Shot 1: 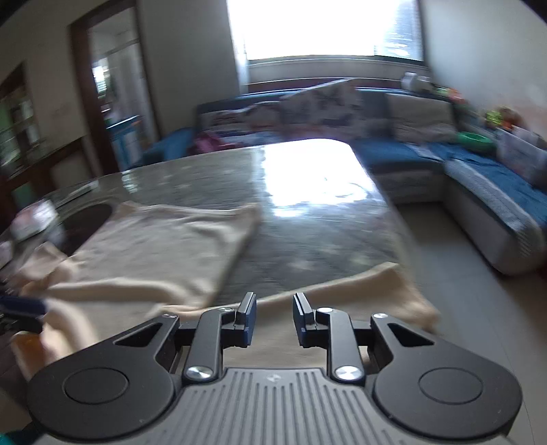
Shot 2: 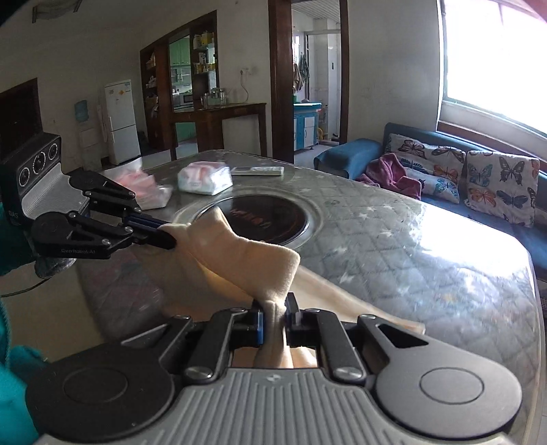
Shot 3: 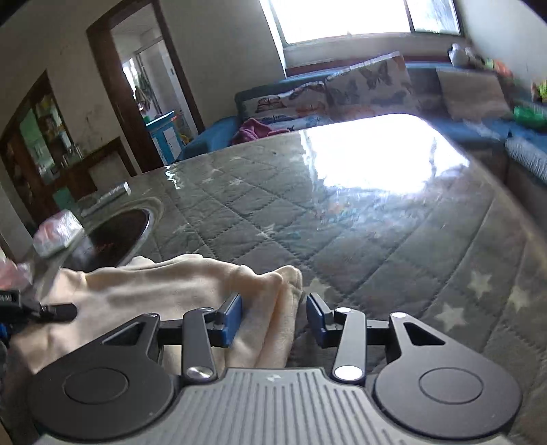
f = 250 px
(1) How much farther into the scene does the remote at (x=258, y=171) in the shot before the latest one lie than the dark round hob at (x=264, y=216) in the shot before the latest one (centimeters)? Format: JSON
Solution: {"estimate_cm": 20}
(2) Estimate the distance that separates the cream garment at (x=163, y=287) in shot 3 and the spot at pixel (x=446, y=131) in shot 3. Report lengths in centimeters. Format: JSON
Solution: {"estimate_cm": 159}
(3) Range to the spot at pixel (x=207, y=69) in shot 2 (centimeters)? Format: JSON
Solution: {"estimate_cm": 279}
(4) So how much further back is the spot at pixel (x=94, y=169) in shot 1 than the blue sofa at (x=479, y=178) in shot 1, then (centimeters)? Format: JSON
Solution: {"estimate_cm": 106}
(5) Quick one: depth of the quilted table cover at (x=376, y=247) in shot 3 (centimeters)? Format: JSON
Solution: {"estimate_cm": 20}
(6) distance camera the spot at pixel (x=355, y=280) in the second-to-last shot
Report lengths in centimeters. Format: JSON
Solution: {"estimate_cm": 36}
